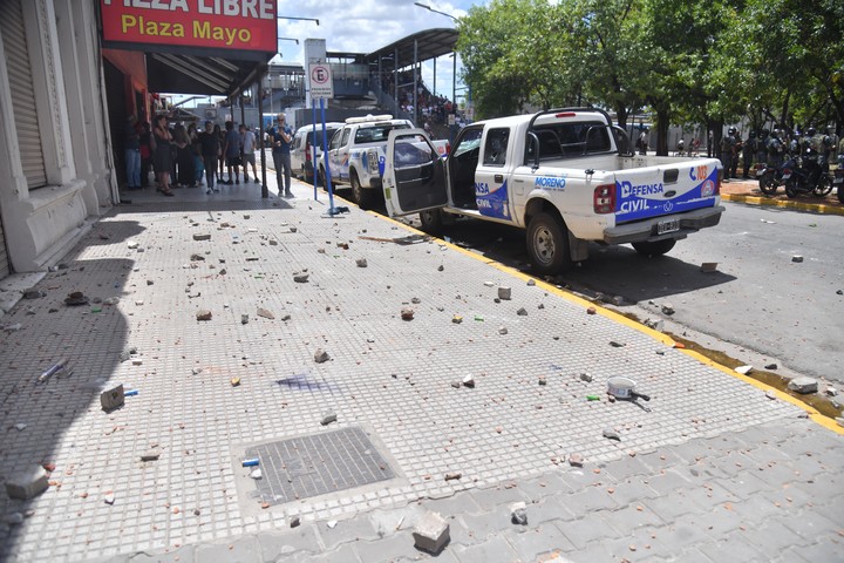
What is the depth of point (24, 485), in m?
2.98
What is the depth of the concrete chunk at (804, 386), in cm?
450.0
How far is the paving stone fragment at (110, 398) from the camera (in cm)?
390.0
